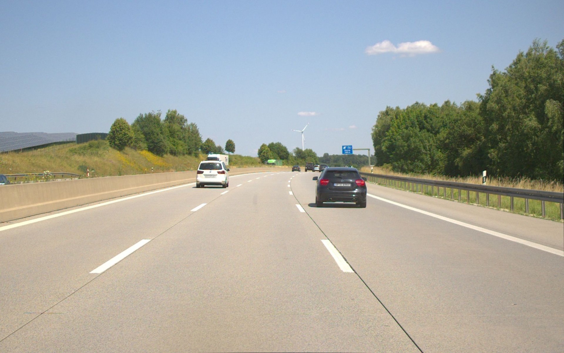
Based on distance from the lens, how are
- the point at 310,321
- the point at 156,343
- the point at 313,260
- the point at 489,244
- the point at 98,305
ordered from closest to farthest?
the point at 156,343, the point at 310,321, the point at 98,305, the point at 313,260, the point at 489,244

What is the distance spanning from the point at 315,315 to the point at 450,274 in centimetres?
425

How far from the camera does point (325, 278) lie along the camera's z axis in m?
13.2

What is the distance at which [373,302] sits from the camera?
36.0 ft

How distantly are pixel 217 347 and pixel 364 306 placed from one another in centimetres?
283

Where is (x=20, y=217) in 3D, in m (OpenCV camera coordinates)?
(-6.64, 1.14, 25.68)

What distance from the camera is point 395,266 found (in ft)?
49.0

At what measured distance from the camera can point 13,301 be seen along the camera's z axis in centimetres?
1083

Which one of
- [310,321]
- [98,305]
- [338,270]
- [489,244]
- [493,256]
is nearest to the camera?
[310,321]

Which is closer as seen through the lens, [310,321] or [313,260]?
[310,321]

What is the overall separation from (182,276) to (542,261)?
6.05 meters

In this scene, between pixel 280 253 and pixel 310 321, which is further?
pixel 280 253

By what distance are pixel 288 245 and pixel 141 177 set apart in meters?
31.7

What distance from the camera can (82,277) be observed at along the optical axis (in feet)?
43.1

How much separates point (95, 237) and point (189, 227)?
3944mm

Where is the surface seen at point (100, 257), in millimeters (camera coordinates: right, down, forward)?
(-2815, 1318, 15809)

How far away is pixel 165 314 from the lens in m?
10.0

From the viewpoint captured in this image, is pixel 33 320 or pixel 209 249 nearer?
pixel 33 320

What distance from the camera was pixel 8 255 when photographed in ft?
52.4

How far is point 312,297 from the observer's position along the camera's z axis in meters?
11.5

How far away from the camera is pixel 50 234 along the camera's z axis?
20532 mm

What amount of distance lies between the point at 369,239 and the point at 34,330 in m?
11.8

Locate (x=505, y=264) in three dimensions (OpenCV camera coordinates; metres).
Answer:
(3.47, 1.39, 15.50)
